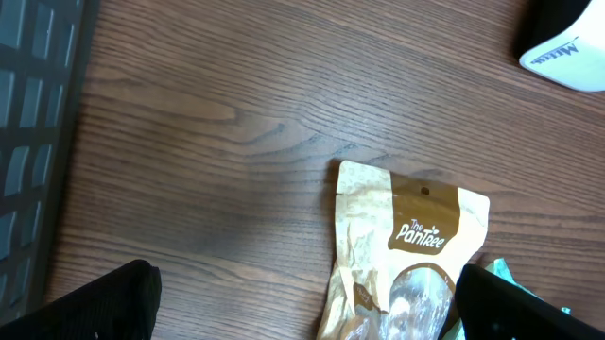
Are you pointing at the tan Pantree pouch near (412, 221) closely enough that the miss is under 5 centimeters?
No
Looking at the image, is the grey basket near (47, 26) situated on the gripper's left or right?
Left
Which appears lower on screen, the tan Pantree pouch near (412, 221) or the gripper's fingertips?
The gripper's fingertips
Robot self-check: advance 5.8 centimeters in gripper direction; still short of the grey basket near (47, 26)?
Yes
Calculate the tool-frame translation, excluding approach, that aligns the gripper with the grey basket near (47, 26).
13.2 centimeters left and 7.0 centimeters up
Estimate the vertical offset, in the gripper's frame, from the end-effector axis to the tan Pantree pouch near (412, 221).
6.6 centimeters down
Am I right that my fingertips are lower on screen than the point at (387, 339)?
No
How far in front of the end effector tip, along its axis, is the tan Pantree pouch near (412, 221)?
12.4 centimeters
